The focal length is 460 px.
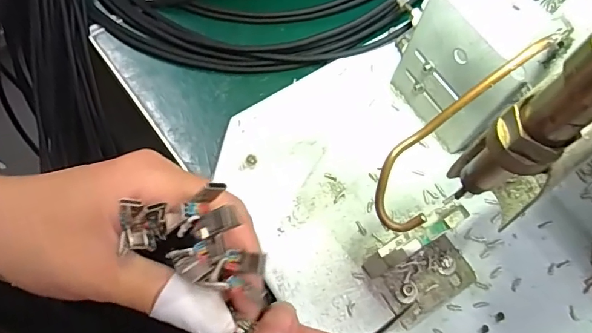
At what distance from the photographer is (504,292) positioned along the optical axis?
0.825ft

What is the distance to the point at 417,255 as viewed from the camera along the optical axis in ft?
0.826

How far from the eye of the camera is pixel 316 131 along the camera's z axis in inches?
11.02

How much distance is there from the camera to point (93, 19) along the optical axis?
0.315 metres

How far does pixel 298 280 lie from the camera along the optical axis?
0.247 metres

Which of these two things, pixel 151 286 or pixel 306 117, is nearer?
pixel 151 286

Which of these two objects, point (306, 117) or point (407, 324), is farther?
point (306, 117)

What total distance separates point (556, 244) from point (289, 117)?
0.171 meters

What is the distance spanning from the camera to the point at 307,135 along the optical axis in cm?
27.8

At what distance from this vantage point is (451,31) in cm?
22.2

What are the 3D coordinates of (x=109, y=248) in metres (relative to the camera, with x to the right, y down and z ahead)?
(-0.069, 0.031, 0.172)

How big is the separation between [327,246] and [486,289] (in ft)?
0.293

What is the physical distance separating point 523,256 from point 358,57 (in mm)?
156

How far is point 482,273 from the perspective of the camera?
0.835 ft

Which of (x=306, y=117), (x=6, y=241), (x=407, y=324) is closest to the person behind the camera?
(x=6, y=241)

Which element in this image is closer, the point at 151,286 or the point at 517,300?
the point at 151,286

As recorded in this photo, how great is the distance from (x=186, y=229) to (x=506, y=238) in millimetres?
186

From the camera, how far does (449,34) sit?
22.4 centimetres

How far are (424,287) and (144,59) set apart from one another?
22.7 cm

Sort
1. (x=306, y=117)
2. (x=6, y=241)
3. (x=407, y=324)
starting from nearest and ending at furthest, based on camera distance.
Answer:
(x=6, y=241), (x=407, y=324), (x=306, y=117)

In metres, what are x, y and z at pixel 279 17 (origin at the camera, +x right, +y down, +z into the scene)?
(-0.012, -0.104, 0.323)

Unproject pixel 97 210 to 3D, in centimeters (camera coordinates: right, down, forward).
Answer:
(-7.4, 1.6, 17.3)

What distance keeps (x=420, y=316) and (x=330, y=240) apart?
0.201ft
